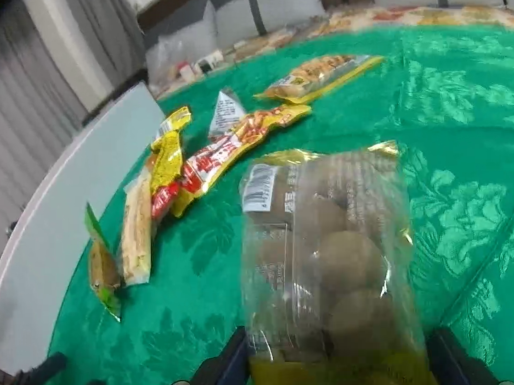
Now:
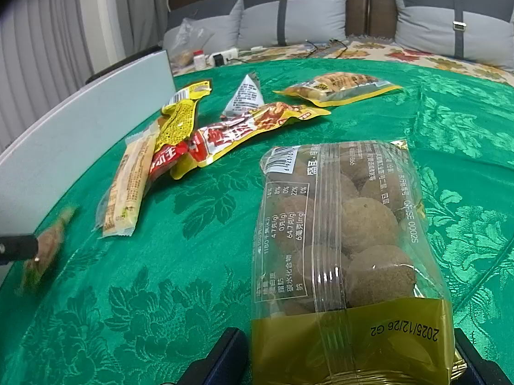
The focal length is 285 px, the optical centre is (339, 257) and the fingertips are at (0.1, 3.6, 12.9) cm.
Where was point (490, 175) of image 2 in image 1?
[485, 140]
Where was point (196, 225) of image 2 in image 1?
[203, 261]
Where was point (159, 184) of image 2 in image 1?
[164, 224]
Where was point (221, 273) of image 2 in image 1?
[230, 304]
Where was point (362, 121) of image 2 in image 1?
[345, 108]
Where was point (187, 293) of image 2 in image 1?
[205, 328]
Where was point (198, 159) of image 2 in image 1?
[193, 191]
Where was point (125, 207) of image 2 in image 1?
[137, 256]
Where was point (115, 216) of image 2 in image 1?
[131, 266]
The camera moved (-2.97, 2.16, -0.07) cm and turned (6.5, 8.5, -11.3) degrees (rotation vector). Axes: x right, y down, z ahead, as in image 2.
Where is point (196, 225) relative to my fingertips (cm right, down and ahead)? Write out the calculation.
Match in image 1: (203, 261)
Lens distortion: large, but it has little effect on this depth
Without the rotation = (203, 261) rotated by (-6.5, -8.5, 11.3) degrees = (145, 261)
Parallax in x = 145 - 196 = -51 px
Pixels from centre = 145 - 339 = -194 px
Depth = (focal length * move right - pixels from centre * move ahead) / parallax = (285 * (-2.97) - (-194) * (-0.07)) / (-51) = (-846.45 - 13.58) / (-51) = -860.03 / (-51) = 16.9 cm
Right of the camera: about -9.3 cm
Down from the camera: about -2.1 cm
From the fingertips = (right, down, depth) - fingertips = (-9.3, -2.1, 16.9) - (0.1, 3.6, 12.9) = (-9.4, -5.7, 4.0) cm
Between the fingers? no
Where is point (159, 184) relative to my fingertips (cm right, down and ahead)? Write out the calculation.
Match in image 1: (164, 224)
Lens distortion: too large to triangulate
Estimated depth: about 20.7 cm
Right of the camera: about -15.8 cm
Down from the camera: about -6.4 cm
From the fingertips = (right, down, depth) - fingertips = (-15.8, -6.4, 20.7) - (0.1, 3.6, 12.9) = (-15.9, -10.0, 7.8) cm
Between the fingers? no
